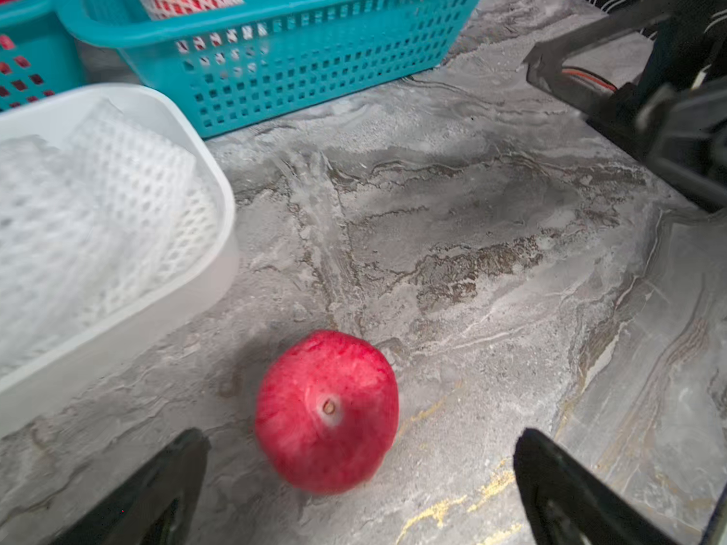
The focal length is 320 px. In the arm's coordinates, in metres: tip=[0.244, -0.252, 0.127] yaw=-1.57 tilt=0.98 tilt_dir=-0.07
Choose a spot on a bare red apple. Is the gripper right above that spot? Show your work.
Bare red apple: pixel (327, 410)
Where the gripper would land: (352, 454)
Gap right in the picture ≈ -0.011 m
Gap up in the picture ≈ 0.016 m
Picture right, in the arm's axes = (cos(yaw), sin(yaw)) = (cos(-1.57), sin(-1.57)) = (0.001, -1.000)
Picture up, in the arm's axes = (-sin(yaw), cos(yaw)) = (1.000, 0.001)
Move = gap right × picture right + gap up × picture up = -0.011 × (0.001, -1.000) + 0.016 × (1.000, 0.001) = (0.016, 0.011) m
Goal = tip + move = (0.244, -0.252) + (0.016, 0.011) = (0.260, -0.241) m
Distance to move = √(0.016² + 0.011²) = 0.019 m
Lined up (within 0.02 m)? 0.019 < 0.02, so yes
